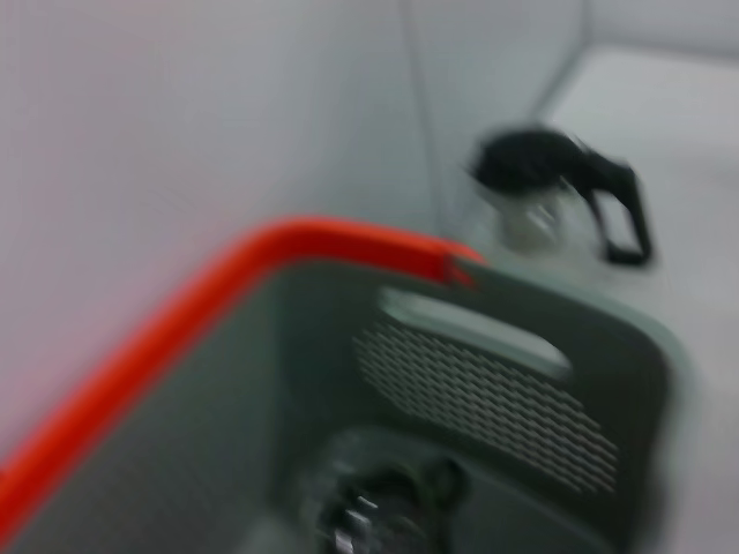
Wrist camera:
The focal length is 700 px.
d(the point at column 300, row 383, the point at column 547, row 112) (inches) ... 18.2
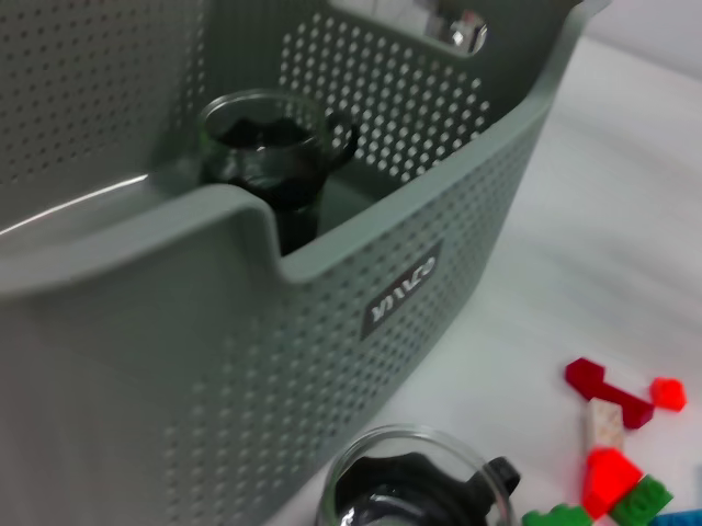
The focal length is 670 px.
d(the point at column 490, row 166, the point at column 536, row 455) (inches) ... 6.1
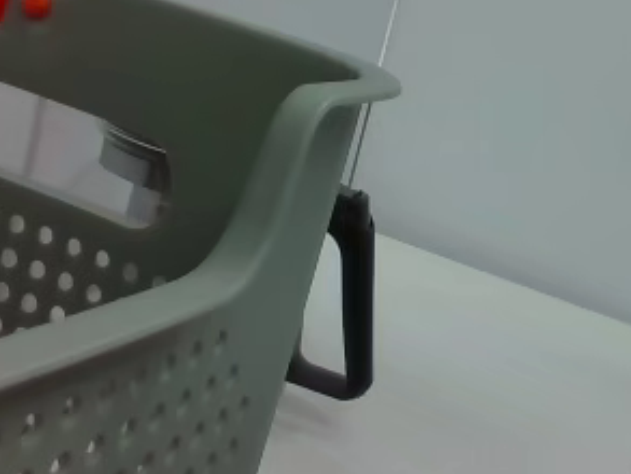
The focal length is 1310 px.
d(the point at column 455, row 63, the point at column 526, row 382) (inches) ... 11.4
